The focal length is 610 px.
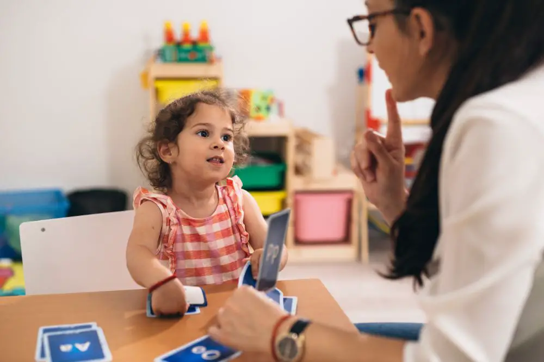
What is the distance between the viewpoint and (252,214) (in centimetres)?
149

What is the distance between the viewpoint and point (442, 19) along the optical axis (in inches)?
33.2

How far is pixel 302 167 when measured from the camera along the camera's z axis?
3.50 m

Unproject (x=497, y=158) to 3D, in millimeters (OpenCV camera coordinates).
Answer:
(259, -25, 698)

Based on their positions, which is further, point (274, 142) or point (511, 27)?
point (274, 142)

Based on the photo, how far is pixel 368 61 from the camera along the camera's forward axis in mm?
3512

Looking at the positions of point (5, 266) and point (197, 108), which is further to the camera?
point (5, 266)

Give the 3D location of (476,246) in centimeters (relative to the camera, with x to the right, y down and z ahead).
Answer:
(24, 8, 70)

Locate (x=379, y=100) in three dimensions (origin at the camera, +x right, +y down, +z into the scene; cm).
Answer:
(59, -45, 335)

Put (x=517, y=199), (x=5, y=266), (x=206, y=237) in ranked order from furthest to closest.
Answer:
1. (x=5, y=266)
2. (x=206, y=237)
3. (x=517, y=199)

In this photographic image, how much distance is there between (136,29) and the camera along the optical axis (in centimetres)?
356

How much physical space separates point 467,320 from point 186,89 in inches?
102

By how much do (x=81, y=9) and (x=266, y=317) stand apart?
308 cm

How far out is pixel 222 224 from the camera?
1.47 m

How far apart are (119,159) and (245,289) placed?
2944mm

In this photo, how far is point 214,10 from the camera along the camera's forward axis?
142 inches

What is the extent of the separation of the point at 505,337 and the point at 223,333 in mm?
401

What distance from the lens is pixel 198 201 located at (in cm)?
148

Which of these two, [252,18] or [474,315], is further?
[252,18]

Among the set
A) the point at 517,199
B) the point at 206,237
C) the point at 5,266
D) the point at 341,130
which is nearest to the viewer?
the point at 517,199

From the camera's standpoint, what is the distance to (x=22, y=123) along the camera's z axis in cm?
358

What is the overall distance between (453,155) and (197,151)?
29.9 inches

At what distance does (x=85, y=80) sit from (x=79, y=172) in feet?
1.81
